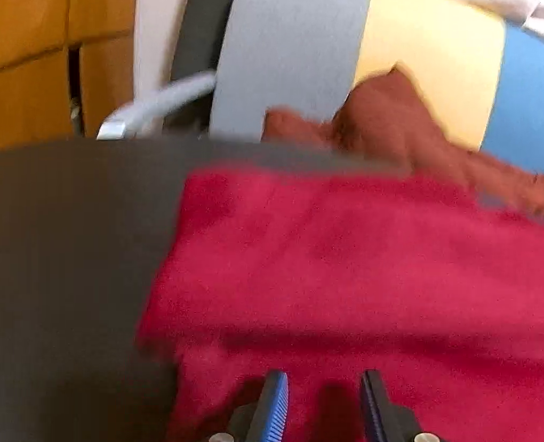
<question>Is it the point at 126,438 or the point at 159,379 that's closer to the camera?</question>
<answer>point at 126,438</answer>
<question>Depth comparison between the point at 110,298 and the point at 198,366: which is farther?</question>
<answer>point at 110,298</answer>
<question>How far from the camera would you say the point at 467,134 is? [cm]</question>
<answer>76.2</answer>
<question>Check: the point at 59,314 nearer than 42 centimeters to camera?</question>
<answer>yes</answer>
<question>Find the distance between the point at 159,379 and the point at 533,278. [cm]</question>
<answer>23.7</answer>
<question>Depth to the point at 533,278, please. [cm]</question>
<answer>16.5</answer>
